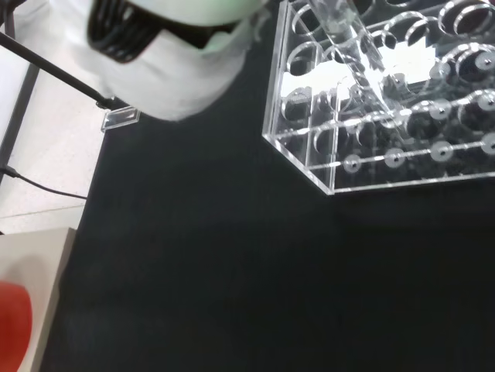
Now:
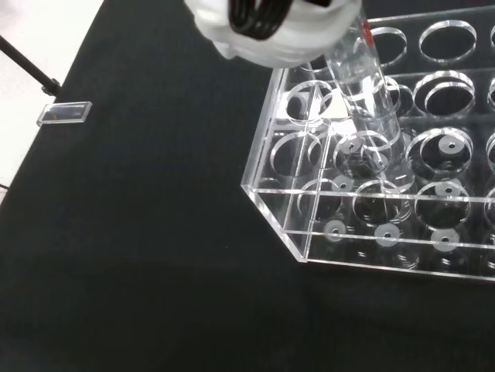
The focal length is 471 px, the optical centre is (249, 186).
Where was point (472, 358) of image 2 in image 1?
[474, 238]
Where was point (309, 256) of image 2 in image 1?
[335, 188]
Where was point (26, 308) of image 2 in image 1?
[124, 273]
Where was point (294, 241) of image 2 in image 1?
[319, 177]
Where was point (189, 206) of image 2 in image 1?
[234, 169]
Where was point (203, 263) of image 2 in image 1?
[252, 212]
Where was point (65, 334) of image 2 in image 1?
[158, 286]
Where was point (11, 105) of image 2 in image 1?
[71, 126]
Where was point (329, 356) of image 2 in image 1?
[361, 259]
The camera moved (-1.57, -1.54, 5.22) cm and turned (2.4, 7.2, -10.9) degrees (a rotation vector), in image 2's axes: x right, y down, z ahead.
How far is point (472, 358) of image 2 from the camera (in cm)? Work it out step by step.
Match in image 1: (474, 238)
Lens distortion: small
With the camera's turn undone = (474, 238) rotated by (-2.4, -7.2, 10.9) degrees = (392, 290)
Disparity in x = 392 - 472 = -80 px
Pixels from centre = 392 - 249 = 143 px
Depth = (focal length * move right - pixels from centre * move ahead) / disparity = (471 * (-1.57) - 143 * 5.22) / (-80) = (-739.47 - 746.46) / (-80) = -1485.93 / (-80) = 18.6 cm
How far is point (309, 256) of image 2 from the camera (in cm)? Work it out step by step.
Match in image 1: (335, 188)
Lens distortion: small
With the camera's turn undone = (335, 188) rotated by (-2.4, -7.2, 10.9) degrees = (272, 218)
Disparity in y = 218 - 256 = -38 px
Pixels from centre = 218 - 186 = 32 px
Depth = (focal length * move down - pixels from centre * move ahead) / disparity = (471 * (-1.54) - 32 * 5.22) / (-38) = (-725.34 - 167.04) / (-38) = -892.38 / (-38) = 23.5 cm
